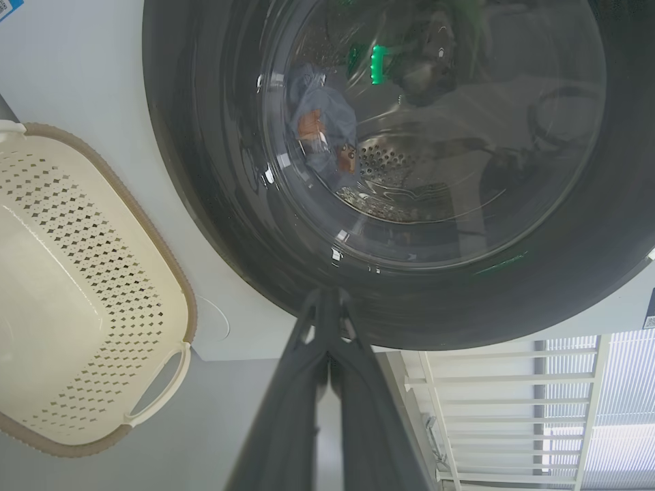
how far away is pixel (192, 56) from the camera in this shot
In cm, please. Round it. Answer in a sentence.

The estimated depth of pixel (192, 56) from the camera is 25 centimeters.

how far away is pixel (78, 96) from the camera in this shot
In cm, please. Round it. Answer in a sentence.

The estimated depth of pixel (78, 96) from the camera is 33 centimeters.

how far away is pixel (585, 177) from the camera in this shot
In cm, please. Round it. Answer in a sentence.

The estimated depth of pixel (585, 177) from the camera is 27 centimeters.

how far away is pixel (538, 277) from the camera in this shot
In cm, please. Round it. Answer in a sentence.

The estimated depth of pixel (538, 277) from the camera is 31 centimeters.

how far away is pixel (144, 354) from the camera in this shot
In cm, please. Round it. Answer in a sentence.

The estimated depth of pixel (144, 354) from the camera is 39 centimeters.

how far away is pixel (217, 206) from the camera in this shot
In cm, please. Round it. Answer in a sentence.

The estimated depth of pixel (217, 206) from the camera is 32 centimeters.

